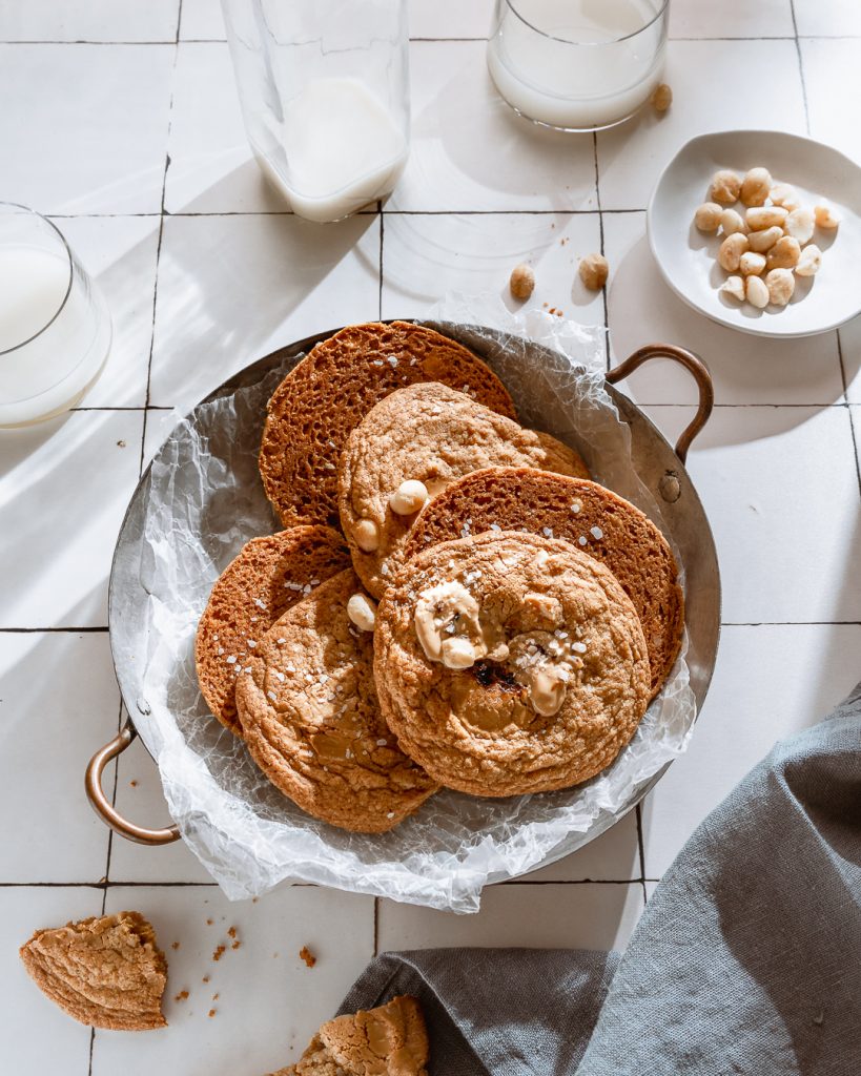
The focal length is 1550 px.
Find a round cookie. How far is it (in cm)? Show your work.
Location: (579, 528)
Edges: (454, 482), (682, 596)
Apparent span = sqrt((682 - 454)^2 + (596 - 482)^2) = 255 px
Real span ≈ 10.5 cm
Depth = focal length * real span / apparent span = 1550 * 10.5 / 255 = 63.8 cm
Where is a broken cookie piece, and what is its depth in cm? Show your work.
Location: (101, 971)
Edges: (25, 944), (163, 993)
Apparent span = sqrt((163 - 25)^2 + (993 - 944)^2) = 146 px
Real span ≈ 6.3 cm
Depth = focal length * real span / apparent span = 1550 * 6.3 / 146 = 66.9 cm
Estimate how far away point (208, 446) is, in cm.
67.5
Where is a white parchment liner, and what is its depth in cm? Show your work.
Location: (223, 765)
Edges: (305, 877), (468, 301)
Apparent span = sqrt((468 - 305)^2 + (877 - 301)^2) = 599 px
Real span ≈ 25.0 cm
Depth = focal length * real span / apparent span = 1550 * 25.0 / 599 = 64.7 cm
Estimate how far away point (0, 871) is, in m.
0.69
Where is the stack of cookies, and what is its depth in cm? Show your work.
Location: (433, 593)
Edges: (343, 330), (501, 795)
Apparent span = sqrt((501 - 343)^2 + (795 - 330)^2) = 491 px
Real span ≈ 20.1 cm
Depth = focal length * real span / apparent span = 1550 * 20.1 / 491 = 63.5 cm
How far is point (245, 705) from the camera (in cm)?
63.1
